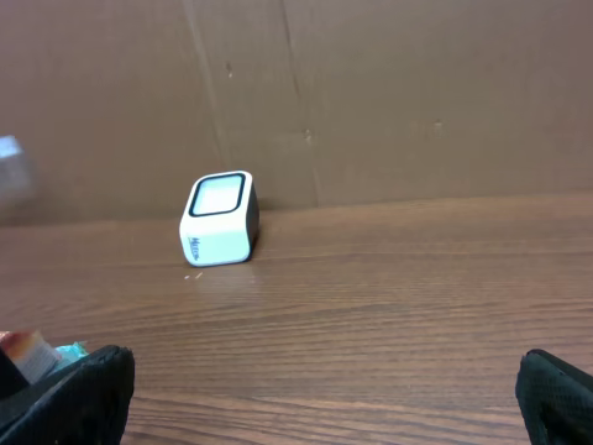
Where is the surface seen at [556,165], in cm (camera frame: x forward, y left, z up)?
(53.0, -36.4, 8.0)

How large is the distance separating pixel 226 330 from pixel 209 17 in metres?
0.435

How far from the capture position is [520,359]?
30.5cm

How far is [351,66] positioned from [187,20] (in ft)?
0.813

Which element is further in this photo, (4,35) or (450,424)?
(4,35)

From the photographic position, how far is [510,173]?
1.812ft

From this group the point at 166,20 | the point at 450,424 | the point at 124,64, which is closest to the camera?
the point at 450,424

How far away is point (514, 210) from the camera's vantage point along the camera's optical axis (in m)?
0.523

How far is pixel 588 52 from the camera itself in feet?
1.519

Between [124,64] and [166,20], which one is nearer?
[166,20]

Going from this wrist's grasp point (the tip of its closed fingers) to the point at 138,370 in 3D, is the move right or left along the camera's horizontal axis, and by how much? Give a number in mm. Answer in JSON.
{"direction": "left", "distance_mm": 154}

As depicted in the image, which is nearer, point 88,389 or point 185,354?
point 88,389

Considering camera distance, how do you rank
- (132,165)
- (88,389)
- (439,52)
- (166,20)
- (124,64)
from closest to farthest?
(88,389) < (439,52) < (166,20) < (124,64) < (132,165)

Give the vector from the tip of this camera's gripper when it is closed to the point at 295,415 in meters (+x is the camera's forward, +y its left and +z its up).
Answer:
(0.209, 0.007, -0.112)

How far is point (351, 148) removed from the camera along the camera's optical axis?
0.604 metres

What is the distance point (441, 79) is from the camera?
526 mm

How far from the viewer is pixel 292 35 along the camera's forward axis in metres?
0.556

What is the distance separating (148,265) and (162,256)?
2.4 centimetres

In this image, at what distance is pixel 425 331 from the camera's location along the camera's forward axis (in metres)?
0.354

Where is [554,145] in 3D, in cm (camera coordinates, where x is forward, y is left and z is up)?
(52.0, -35.3, 10.6)

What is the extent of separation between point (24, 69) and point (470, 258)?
76.6 cm

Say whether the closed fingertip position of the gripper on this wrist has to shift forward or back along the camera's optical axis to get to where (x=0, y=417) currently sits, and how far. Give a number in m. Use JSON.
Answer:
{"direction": "back", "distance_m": 0.030}

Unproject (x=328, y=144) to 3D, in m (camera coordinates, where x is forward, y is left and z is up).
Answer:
(0.611, -0.049, 0.120)

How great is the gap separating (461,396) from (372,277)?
176mm

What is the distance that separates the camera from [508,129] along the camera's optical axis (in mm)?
528

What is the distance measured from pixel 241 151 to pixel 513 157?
1.350ft

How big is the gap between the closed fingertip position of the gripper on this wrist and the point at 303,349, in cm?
28.4
